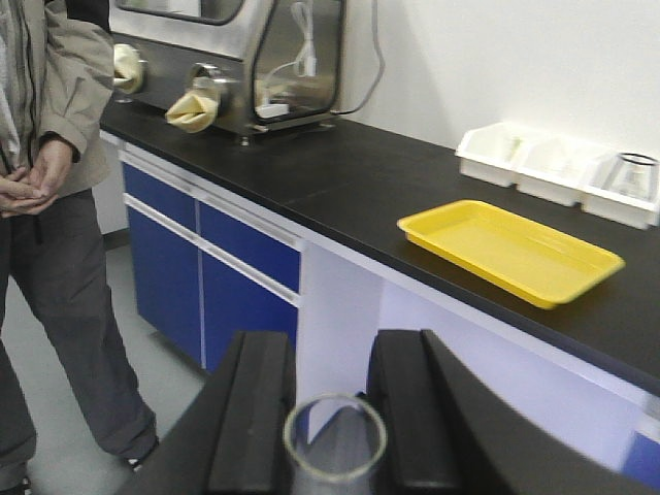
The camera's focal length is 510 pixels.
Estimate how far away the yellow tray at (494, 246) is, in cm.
89.5
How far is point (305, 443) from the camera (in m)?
0.093
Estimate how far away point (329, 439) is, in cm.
9.2
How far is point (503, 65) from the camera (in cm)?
144.2
